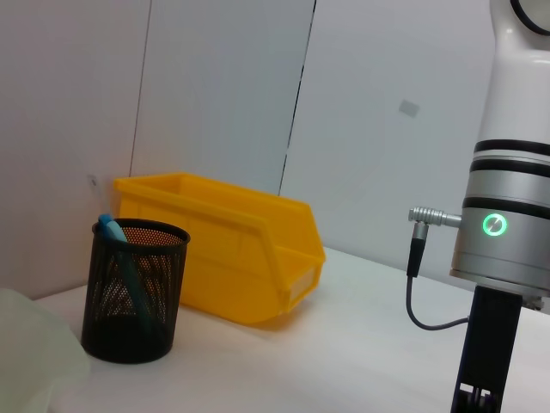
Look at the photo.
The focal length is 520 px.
I want to know how far the yellow bin at pixel column 233, row 249 is from the surface at column 263, row 298. Tell me briefly. Answer: approx 5.7 cm
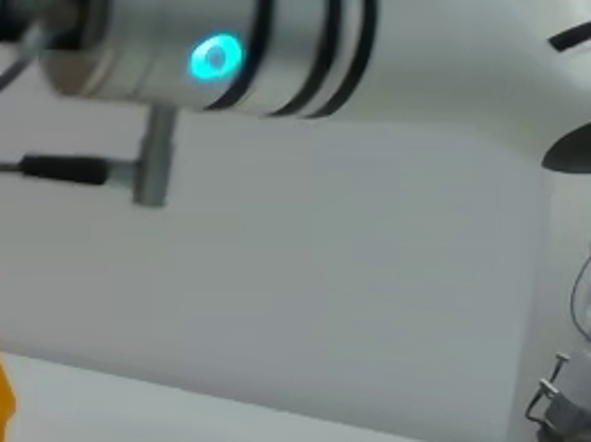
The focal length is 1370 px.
I want to know how far the surface at column 59, row 210 is from the surface at column 260, row 434. Tell me briefly. Answer: approx 19.1 cm
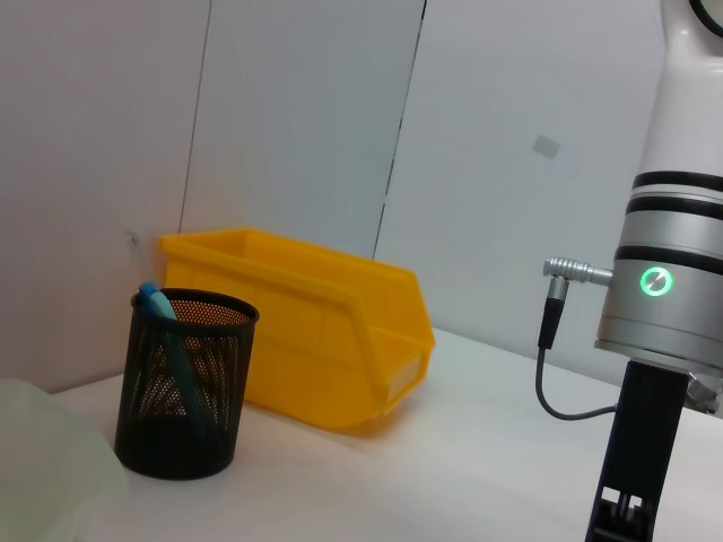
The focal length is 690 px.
I want to know how far the surface at column 162, row 217 is from the yellow trash can at pixel column 306, row 328. Tell me briefly. Answer: approx 16.2 cm
